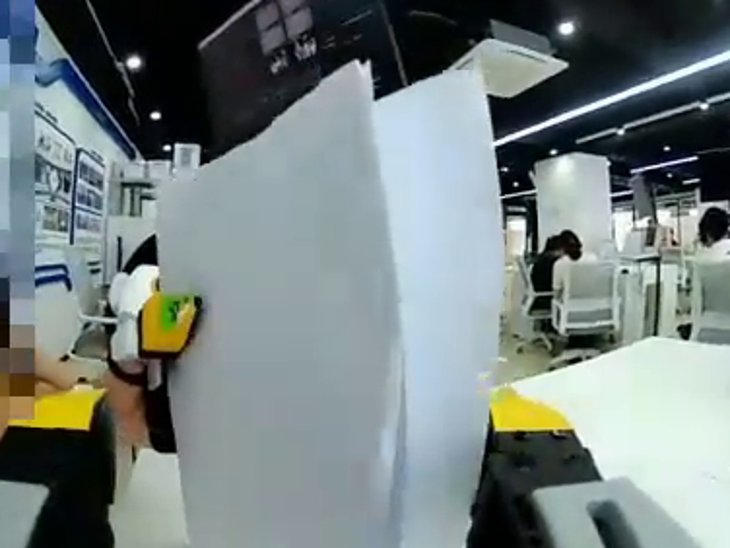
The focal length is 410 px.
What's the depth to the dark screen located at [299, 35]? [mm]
It's 727mm away.
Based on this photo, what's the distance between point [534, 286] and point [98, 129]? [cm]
That's roughly 446.9cm.
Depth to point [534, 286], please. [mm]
3601mm.
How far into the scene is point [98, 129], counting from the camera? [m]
Estimated at 3.188m.
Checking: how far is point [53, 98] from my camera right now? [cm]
Depth: 210.9cm.
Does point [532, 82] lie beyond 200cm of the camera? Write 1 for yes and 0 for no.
1
